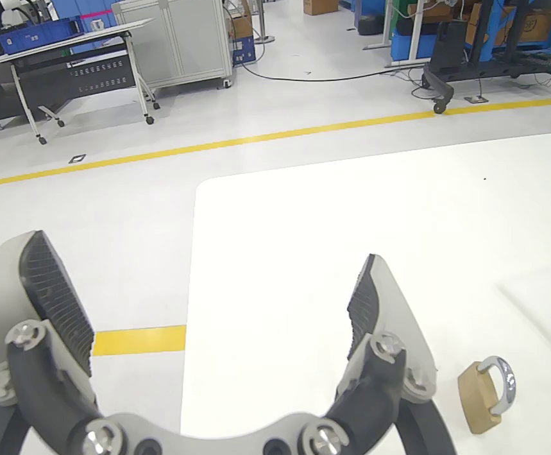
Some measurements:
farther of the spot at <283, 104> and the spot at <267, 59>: the spot at <267, 59>
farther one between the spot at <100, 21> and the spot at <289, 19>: the spot at <289, 19>
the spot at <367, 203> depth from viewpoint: 0.4 metres
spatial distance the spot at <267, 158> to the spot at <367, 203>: 1.6 metres
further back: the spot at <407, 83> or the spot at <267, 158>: the spot at <407, 83>
